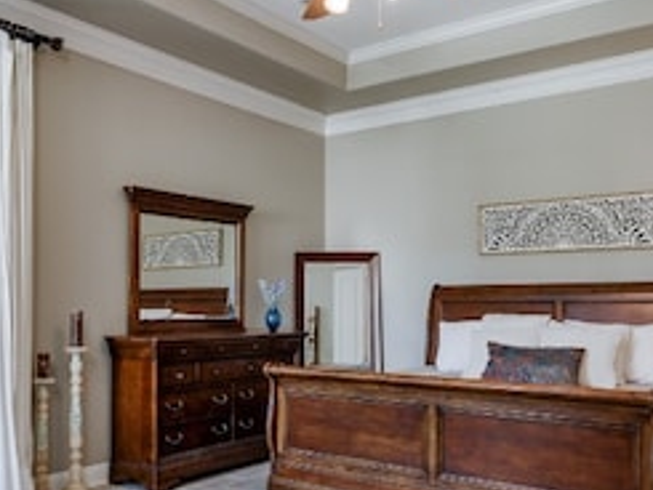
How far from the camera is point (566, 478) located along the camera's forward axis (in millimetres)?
3419

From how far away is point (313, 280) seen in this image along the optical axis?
6.44 m

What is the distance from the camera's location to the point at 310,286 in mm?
6425

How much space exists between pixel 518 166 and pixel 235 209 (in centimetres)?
220

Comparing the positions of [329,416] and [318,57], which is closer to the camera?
[329,416]

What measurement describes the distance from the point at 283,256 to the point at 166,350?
6.58 ft

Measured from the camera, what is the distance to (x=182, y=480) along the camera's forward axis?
4567mm

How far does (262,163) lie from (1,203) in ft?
8.67

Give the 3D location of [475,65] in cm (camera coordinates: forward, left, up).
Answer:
(561, -104, 129)

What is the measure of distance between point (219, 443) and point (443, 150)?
3036mm

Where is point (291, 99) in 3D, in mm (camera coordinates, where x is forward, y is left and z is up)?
(6391, 340, 1232)

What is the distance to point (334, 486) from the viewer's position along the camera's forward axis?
402cm

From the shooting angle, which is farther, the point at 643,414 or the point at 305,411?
the point at 305,411

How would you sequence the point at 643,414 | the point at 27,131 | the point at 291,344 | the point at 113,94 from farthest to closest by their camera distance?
the point at 291,344 → the point at 113,94 → the point at 27,131 → the point at 643,414

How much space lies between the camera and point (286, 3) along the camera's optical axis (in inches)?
201

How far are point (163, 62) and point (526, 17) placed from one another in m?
2.51

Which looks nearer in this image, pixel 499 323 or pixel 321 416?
pixel 321 416

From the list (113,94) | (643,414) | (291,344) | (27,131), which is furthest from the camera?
(291,344)

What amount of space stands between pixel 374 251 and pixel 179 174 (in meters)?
2.00

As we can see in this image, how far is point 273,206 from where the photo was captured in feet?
20.4

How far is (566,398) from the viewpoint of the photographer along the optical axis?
11.2 feet

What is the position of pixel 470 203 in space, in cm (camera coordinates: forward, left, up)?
(610, -111, 31)

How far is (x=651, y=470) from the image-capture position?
10.6 feet
